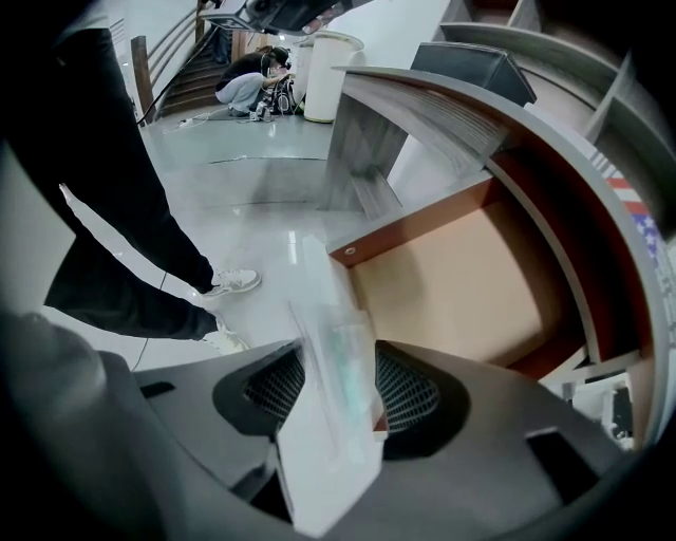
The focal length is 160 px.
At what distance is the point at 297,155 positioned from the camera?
2.291 feet

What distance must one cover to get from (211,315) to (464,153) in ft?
2.457

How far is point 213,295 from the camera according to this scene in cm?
51.5

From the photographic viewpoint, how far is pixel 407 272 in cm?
18.0

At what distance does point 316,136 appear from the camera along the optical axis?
87.6 cm

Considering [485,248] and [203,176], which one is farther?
[203,176]

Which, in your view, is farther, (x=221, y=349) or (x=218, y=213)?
(x=218, y=213)

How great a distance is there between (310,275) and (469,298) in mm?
171

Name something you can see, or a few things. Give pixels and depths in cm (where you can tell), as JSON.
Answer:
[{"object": "open drawer", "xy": [464, 297], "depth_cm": 14.5}, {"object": "thin clear packet", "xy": [337, 392]}]

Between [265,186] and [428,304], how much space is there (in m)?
0.907

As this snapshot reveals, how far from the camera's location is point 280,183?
76.6cm

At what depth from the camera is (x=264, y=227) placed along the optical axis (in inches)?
29.81

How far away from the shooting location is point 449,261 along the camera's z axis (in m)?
0.161

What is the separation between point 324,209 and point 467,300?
0.875 meters

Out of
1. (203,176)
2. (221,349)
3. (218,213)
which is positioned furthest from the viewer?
(218,213)

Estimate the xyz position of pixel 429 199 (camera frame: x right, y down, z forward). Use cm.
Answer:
(8.4, -6.2, 13.4)

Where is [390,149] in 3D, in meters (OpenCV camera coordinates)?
(0.235, -0.552, 0.648)

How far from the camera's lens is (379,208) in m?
0.651
